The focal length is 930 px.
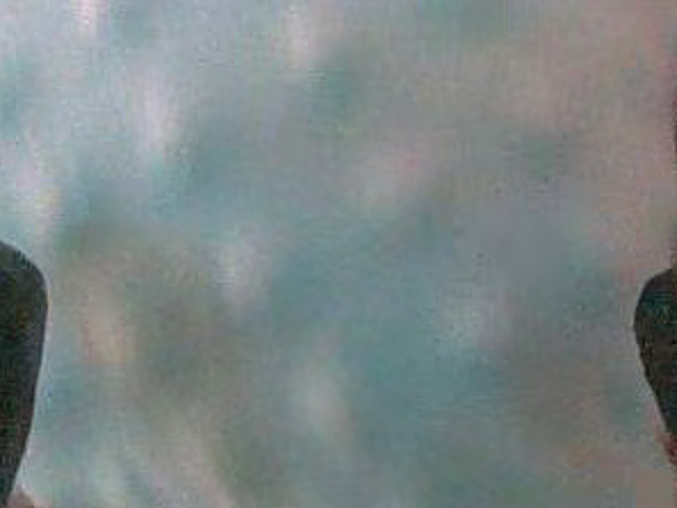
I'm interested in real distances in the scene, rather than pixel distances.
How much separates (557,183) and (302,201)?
3.0 cm

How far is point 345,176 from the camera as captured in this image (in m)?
0.106

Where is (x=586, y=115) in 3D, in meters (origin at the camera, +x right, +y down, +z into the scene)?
(0.029, -0.017, 0.111)

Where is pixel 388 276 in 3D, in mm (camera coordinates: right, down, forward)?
(6, 3, 108)

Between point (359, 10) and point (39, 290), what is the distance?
0.155 ft

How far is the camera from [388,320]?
10.9 cm

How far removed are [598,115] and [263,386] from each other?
52 mm

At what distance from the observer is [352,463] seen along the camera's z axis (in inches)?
4.56

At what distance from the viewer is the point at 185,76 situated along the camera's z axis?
0.344 feet

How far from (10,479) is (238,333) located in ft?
0.105

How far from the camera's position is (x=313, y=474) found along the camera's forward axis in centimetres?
11.9

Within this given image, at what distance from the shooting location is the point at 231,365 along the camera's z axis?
0.375ft

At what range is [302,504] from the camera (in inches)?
4.87

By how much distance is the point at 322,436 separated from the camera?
4.53 inches

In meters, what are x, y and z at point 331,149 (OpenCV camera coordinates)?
(-0.001, -0.012, 0.106)

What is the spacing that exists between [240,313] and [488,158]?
3.4cm

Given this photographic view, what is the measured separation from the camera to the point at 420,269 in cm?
10.8

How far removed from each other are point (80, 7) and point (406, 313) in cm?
5.2
